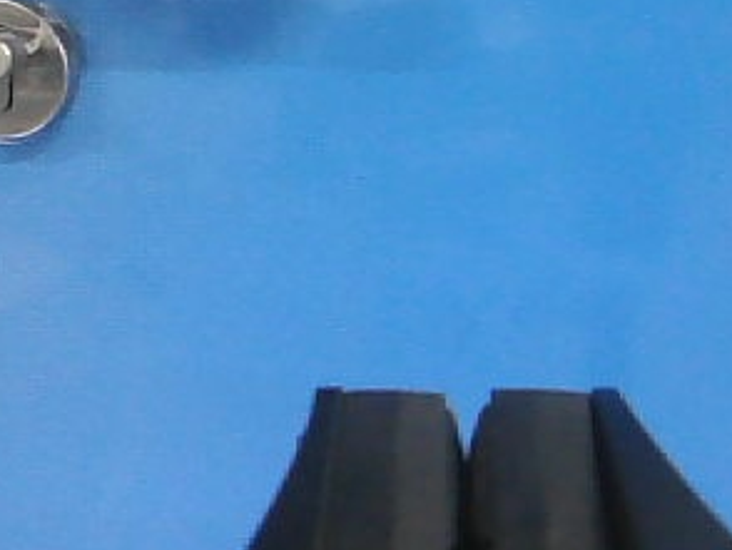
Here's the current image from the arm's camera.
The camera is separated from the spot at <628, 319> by 48.1 cm.
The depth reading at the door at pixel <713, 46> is 44.0 cm.
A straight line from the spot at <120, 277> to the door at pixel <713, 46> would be 25.3 cm long.
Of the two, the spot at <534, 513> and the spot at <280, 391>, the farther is the spot at <280, 391>.
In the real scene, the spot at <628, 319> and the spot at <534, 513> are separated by 39.2 cm, point to point.
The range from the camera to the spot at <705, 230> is 46.5 cm.
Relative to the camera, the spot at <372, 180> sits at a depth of 48.3 cm.
